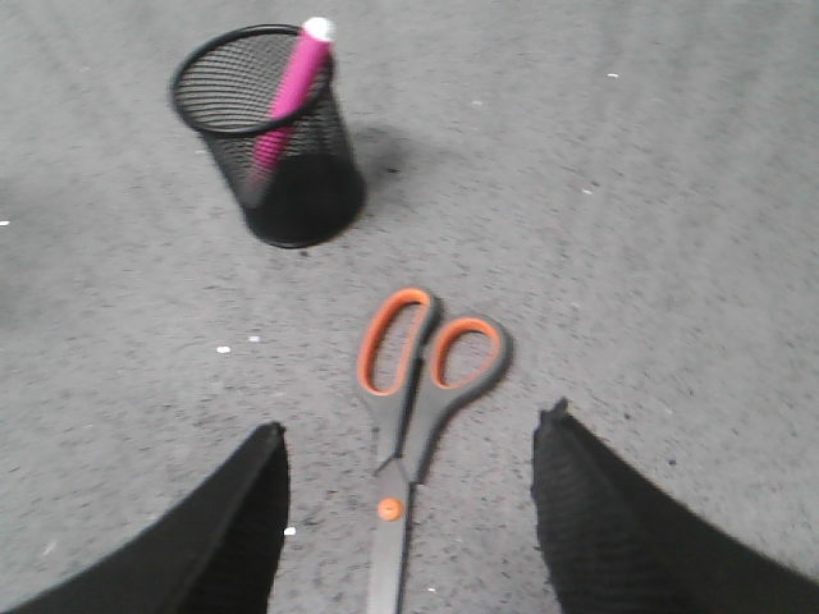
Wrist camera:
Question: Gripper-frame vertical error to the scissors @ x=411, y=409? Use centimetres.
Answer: 9.3 down

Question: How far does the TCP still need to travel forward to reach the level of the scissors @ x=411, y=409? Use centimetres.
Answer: 17.3

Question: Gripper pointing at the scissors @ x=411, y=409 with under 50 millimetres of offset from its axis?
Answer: no

